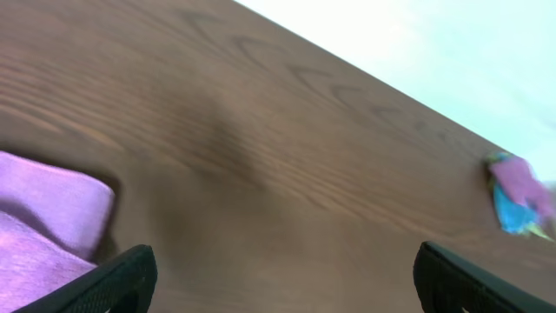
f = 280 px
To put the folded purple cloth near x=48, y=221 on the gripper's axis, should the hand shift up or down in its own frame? It's down.
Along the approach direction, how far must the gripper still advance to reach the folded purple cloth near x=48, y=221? The folded purple cloth near x=48, y=221 is 9.9 centimeters ahead.
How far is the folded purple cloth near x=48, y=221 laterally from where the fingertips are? Maybe 17.7 centimeters left.
